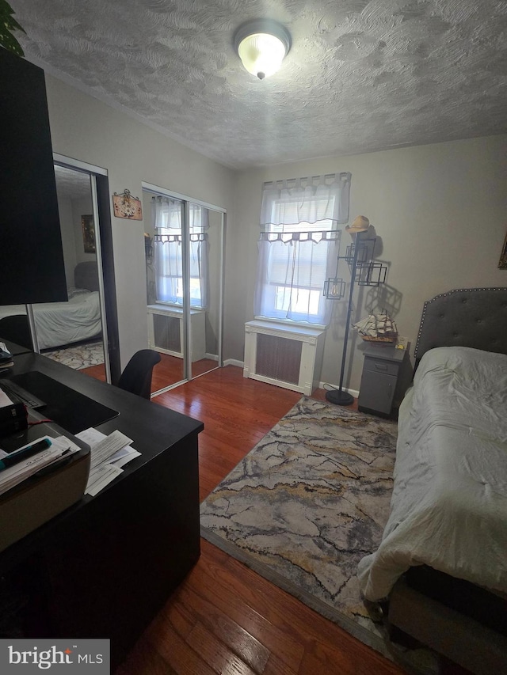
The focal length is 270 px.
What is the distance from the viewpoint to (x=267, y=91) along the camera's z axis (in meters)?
1.77

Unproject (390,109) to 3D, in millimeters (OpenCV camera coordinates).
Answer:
(977, -1631, 1926)

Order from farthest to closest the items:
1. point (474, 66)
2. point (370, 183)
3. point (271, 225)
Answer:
point (271, 225), point (370, 183), point (474, 66)

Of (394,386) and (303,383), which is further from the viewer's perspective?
(303,383)

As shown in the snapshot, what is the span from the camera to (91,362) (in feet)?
7.66

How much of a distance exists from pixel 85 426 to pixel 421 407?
1.97 m

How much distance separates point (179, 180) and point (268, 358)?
2151 mm

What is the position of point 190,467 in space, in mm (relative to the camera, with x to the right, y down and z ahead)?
(-267, 550, 1142)

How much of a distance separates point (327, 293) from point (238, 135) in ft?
5.74

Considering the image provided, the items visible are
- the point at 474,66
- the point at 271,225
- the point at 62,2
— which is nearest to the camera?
the point at 62,2

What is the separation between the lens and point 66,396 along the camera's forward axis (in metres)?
1.30

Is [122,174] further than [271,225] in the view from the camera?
No

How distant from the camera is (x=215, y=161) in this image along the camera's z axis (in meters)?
3.07

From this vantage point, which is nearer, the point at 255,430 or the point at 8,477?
the point at 8,477

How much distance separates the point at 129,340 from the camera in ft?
8.18

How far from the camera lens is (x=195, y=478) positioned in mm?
1178

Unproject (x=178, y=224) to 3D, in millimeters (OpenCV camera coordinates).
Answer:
(-815, -1233, 2934)

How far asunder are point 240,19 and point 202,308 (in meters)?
2.69

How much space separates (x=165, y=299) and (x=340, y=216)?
2123 mm

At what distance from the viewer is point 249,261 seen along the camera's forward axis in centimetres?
351

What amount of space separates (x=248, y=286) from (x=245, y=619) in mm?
3093

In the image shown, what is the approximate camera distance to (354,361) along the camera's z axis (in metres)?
3.10

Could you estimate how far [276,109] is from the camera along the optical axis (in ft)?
6.52
